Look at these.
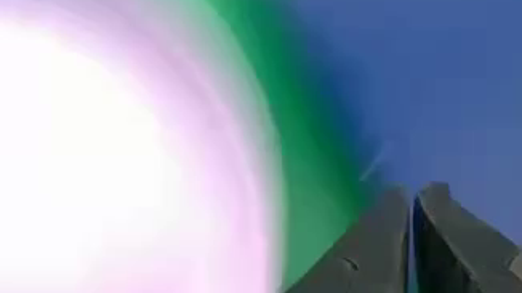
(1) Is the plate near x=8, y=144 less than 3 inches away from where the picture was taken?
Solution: no
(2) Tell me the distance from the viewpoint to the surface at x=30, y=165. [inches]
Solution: 8 inches
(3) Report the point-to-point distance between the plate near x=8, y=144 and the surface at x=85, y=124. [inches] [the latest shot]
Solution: 1 inch
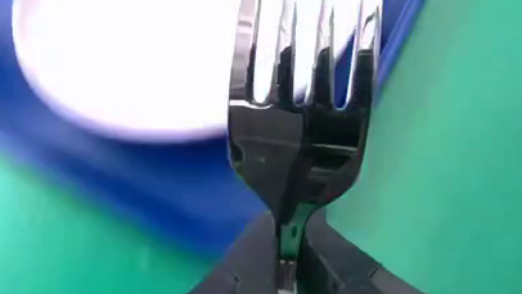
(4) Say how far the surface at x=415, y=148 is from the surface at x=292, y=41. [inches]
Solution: 8 inches
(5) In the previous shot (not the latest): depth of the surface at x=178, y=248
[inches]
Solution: 7 inches
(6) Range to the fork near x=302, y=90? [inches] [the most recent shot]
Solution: 3 inches
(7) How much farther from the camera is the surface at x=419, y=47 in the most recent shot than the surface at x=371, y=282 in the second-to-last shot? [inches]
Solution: 9 inches
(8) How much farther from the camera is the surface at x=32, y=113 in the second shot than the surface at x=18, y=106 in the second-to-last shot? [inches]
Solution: 3 inches
